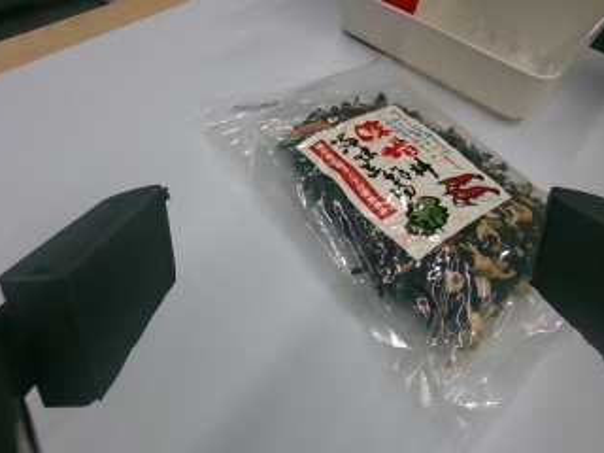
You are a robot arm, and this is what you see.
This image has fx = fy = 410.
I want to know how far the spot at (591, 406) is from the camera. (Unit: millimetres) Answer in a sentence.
Along the camera's viewing axis, the spot at (591, 406) is 217 millimetres out.
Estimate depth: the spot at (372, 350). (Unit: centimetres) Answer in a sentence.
The distance between the lens and the spot at (372, 350) is 22.5 centimetres.
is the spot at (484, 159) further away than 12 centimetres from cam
yes
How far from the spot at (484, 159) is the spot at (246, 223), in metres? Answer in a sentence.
From the spot at (246, 223) to the spot at (484, 159) it is 0.184 metres.
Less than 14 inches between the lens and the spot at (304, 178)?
yes
